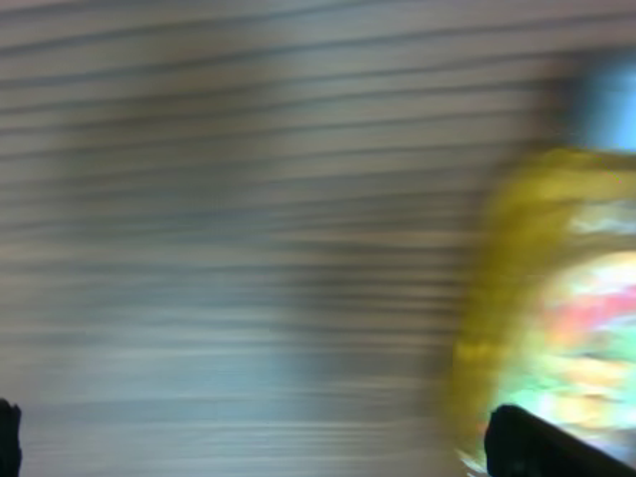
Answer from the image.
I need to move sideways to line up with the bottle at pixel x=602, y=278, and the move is 12.0 cm right.
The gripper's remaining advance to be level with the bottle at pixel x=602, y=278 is 7.5 cm.
